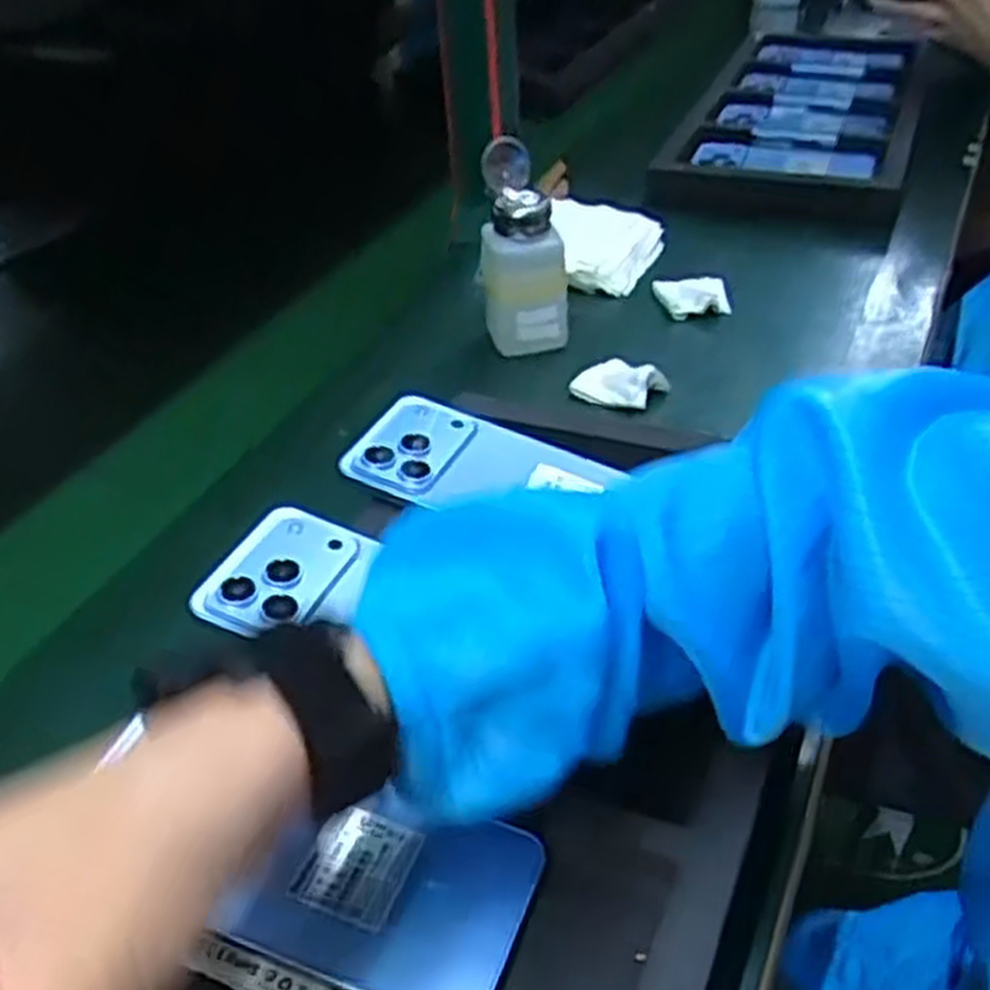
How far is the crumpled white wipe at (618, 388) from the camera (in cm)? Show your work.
Opposite edges: (575, 376), (668, 393)
Physical span across the view ≈ 6.4 cm
Span in pixels = √((668 − 575)² + (393 − 376)²) = 95 px
Focal length ≈ 970 px
Depth = focal length × physical span / span in pixels = 970 × 6.4 / 95 = 65.3 cm
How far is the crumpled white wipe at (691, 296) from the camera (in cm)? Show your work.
Opposite edges: (654, 298), (726, 293)
Physical span across the view ≈ 5.6 cm
Span in pixels = √((726 − 654)² + (298 − 293)²) = 72 px
Depth = focal length × physical span / span in pixels = 970 × 5.6 / 72 = 75.4 cm
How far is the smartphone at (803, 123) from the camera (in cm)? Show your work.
Opposite edges: (715, 118), (890, 131)
Physical span across the view ≈ 17.5 cm
Span in pixels = √((890 − 715)² + (131 − 118)²) = 175 px
Depth = focal length × physical span / span in pixels = 970 × 17.5 / 175 = 97.0 cm
